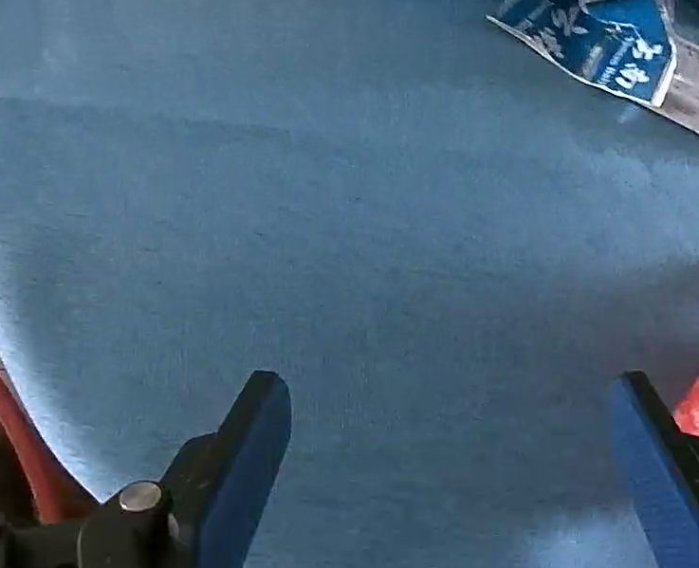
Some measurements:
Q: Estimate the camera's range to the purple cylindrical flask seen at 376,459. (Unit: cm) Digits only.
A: Not found.
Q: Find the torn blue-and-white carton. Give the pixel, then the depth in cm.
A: 589,30, 23.8cm
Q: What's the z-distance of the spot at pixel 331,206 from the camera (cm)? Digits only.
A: 21.4
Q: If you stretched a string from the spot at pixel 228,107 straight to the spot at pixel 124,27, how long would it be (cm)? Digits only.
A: 7.1
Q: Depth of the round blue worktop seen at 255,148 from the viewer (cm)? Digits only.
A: 21.9
